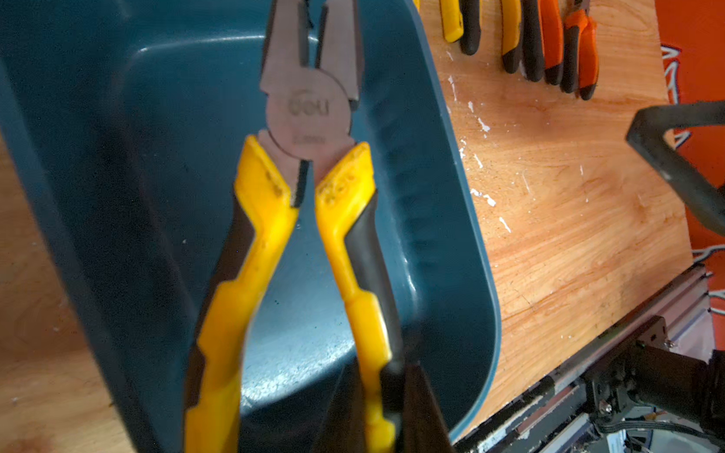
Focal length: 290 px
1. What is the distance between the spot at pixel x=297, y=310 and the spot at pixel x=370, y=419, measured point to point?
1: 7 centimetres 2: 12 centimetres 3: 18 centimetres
2
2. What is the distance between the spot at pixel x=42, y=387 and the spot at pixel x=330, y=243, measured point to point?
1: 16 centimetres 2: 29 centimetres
1
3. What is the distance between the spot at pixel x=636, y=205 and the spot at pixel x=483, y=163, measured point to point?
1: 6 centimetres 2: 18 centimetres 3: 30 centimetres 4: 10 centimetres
3
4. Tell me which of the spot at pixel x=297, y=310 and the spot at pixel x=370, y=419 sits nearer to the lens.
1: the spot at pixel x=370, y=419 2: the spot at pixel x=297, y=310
1
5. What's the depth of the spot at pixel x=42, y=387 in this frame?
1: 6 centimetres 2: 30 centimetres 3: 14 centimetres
3
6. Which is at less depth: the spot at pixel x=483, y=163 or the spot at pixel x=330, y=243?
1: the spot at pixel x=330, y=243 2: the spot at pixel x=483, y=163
1
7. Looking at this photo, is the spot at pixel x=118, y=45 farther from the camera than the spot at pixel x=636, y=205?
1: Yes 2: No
2
